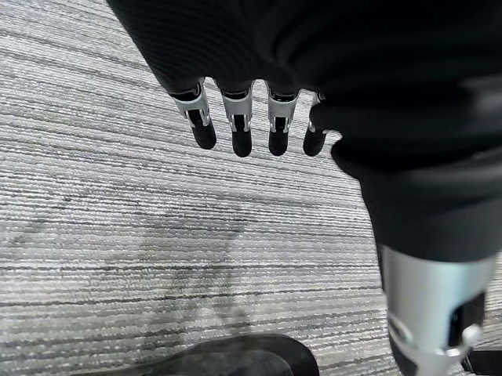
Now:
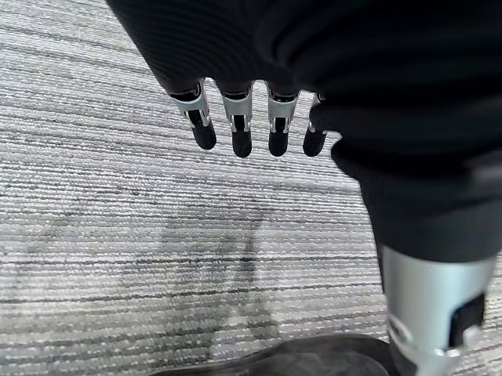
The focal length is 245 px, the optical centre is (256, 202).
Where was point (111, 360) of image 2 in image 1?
[25, 363]
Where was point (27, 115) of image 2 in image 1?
out of view
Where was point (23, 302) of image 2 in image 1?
out of view
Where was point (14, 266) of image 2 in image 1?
out of view
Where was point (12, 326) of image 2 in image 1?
out of view
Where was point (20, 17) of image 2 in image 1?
out of view
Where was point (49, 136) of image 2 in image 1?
out of view
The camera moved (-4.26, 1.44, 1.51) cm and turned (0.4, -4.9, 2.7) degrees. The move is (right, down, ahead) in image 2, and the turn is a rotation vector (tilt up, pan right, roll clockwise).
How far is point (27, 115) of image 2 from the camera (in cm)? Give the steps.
Same point in image 1: out of view, so can't triangulate
Depth by eye ≈ 23.0 cm
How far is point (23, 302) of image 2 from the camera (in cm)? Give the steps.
Same point in image 1: out of view, so can't triangulate
Depth by eye ≈ 16.0 cm
